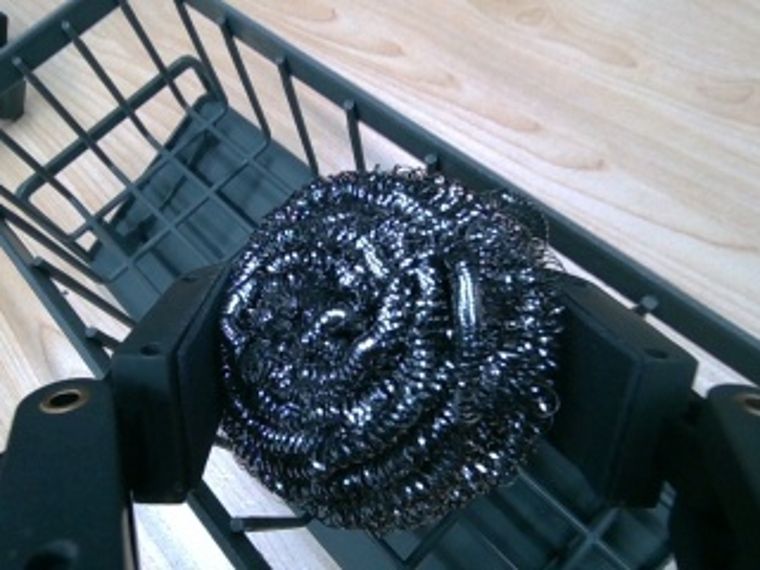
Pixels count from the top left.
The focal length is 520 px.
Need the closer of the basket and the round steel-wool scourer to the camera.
the round steel-wool scourer
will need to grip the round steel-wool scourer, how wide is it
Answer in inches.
2.1 inches
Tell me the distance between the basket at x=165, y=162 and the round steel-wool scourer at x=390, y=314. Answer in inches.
6.7 inches
